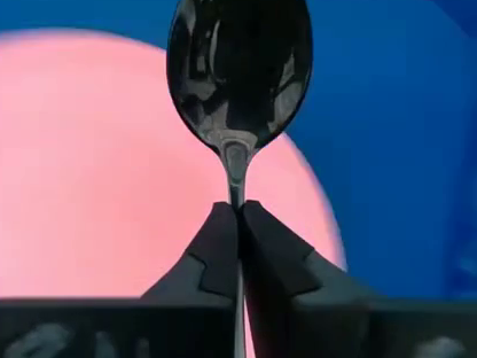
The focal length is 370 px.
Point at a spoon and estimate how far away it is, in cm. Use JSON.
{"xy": [241, 45], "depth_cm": 9.4}
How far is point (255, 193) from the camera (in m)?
0.181
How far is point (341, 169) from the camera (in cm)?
18.3
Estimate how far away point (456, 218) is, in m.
0.189
